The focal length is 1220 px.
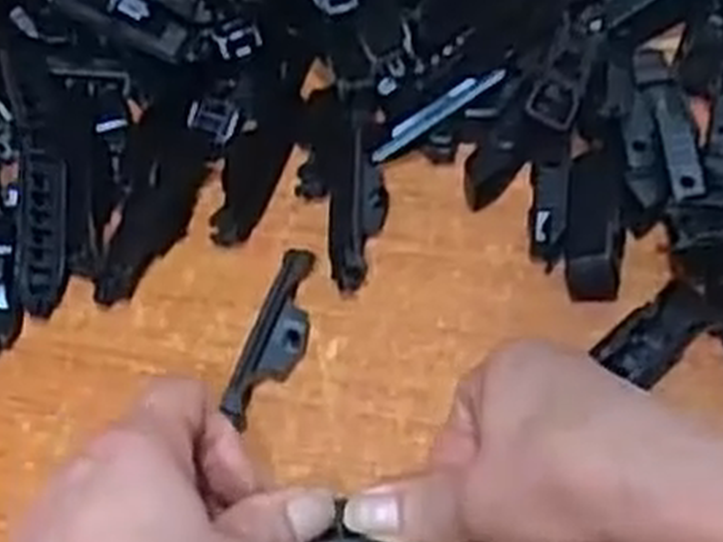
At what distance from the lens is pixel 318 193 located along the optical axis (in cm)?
50.6

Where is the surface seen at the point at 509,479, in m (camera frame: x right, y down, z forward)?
(0.042, 0.059, 0.347)

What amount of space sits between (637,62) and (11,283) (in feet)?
0.92

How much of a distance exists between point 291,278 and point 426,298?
5.4cm

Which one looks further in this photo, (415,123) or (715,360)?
(415,123)

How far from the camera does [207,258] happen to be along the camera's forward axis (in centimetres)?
49.1

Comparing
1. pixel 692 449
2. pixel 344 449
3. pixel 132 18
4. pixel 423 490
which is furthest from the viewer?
pixel 132 18

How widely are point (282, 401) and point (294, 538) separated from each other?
0.257ft

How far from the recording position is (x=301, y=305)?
478mm

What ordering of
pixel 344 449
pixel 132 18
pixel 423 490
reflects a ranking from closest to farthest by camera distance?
pixel 423 490 < pixel 344 449 < pixel 132 18

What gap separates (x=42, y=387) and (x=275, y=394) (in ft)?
0.29

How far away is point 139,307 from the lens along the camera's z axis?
481mm

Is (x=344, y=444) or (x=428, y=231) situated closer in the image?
(x=344, y=444)

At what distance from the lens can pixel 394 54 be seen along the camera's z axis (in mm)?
509

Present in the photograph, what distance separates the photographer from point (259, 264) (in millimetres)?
493

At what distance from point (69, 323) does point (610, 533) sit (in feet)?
0.79

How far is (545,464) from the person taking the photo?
33.5cm

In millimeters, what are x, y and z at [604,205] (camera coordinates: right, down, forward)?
(93, -25, 480)

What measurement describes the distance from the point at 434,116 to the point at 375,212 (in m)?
0.05

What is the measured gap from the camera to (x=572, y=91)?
50.1cm

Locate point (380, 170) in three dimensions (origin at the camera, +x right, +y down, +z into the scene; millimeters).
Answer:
(8, -41, 505)

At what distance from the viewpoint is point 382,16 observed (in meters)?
0.51
